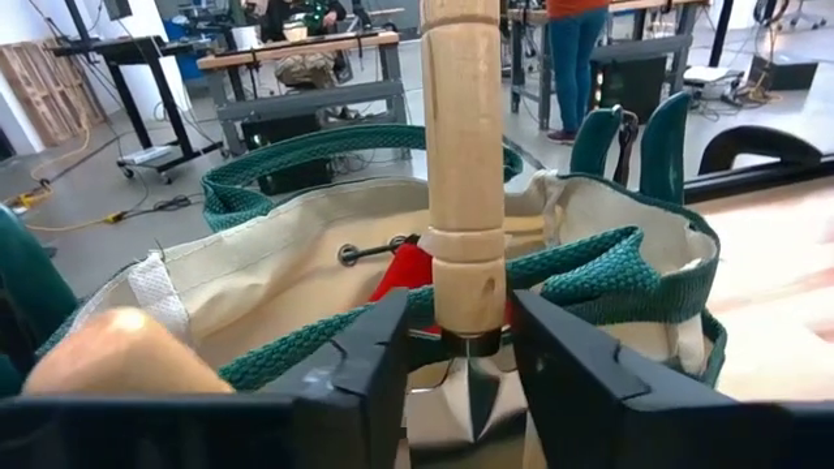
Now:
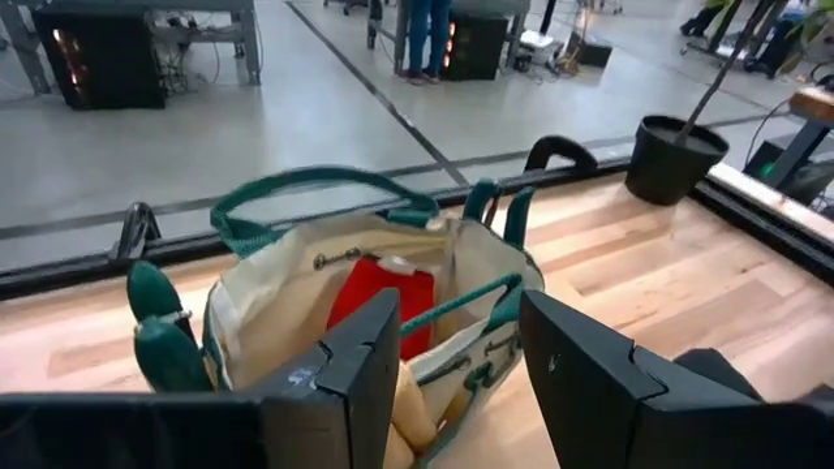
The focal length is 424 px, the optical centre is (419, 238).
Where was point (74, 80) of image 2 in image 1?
hidden
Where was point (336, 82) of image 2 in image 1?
hidden
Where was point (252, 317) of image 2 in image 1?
[218, 317]
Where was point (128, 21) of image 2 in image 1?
[304, 118]
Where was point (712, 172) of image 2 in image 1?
out of view
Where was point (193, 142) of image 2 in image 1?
hidden
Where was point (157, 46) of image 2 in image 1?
hidden
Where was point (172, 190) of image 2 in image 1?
hidden
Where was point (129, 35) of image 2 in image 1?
[306, 130]
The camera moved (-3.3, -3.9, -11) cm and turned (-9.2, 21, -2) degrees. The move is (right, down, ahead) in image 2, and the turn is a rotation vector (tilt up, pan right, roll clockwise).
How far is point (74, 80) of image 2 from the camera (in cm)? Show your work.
In image 1: hidden, so can't triangulate
Estimated depth ≈ 218.5 cm
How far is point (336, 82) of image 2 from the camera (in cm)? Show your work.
In image 1: hidden, so can't triangulate
Estimated depth ≈ 312.6 cm
